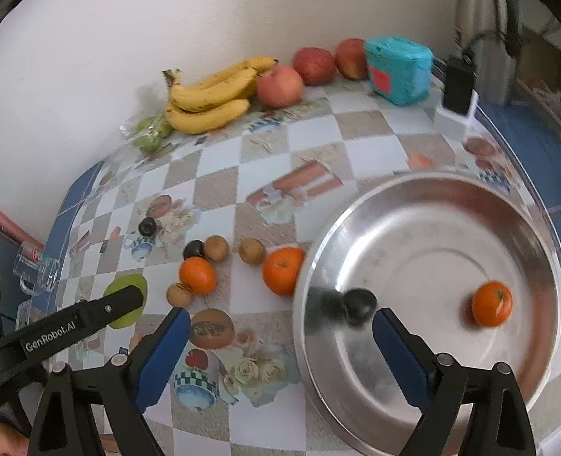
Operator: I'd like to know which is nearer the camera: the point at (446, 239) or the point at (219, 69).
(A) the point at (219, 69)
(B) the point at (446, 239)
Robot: B
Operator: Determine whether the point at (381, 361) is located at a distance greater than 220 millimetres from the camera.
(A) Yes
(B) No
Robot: B
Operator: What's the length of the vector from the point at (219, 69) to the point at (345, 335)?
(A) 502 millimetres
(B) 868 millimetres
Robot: A
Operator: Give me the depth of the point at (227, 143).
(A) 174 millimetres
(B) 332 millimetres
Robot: B
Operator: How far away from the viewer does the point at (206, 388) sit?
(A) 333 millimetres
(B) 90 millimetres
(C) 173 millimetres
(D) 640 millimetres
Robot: C
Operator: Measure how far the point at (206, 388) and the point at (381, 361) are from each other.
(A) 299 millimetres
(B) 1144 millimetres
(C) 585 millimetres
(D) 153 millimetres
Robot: D
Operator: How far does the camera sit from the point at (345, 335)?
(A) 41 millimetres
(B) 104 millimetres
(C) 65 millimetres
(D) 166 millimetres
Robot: D
